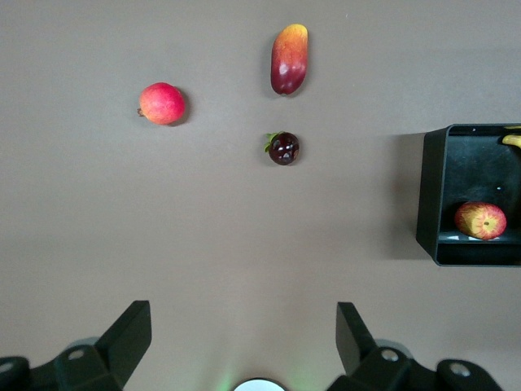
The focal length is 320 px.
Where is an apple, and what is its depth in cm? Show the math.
Pixel: (482, 220)
Edges: (476, 238), (484, 203)
Span in pixels = √((484 - 476)² + (238 - 203)²) = 36 px
Physical span ≈ 6.5 cm
Distance from the camera = focal length · physical span / span in pixels = 320 · 6.5 / 36 = 57.8 cm
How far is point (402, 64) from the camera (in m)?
0.583
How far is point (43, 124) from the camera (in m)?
0.642
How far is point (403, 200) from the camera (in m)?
0.628
